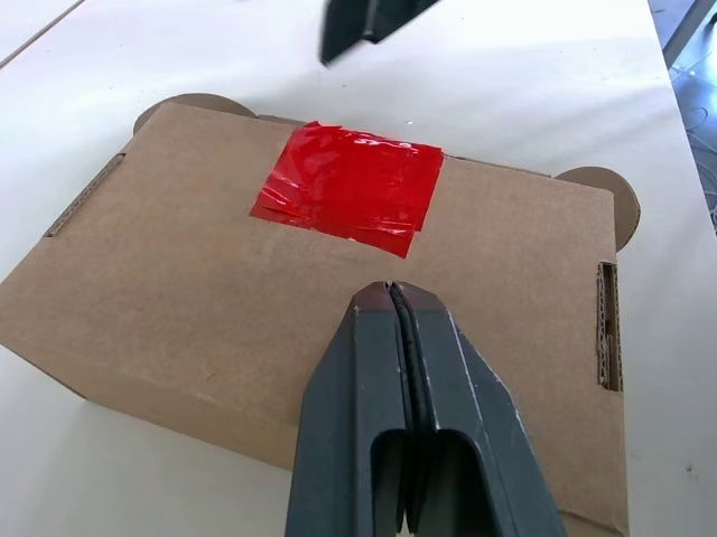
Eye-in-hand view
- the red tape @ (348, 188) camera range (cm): 12
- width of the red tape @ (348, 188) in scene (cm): 4
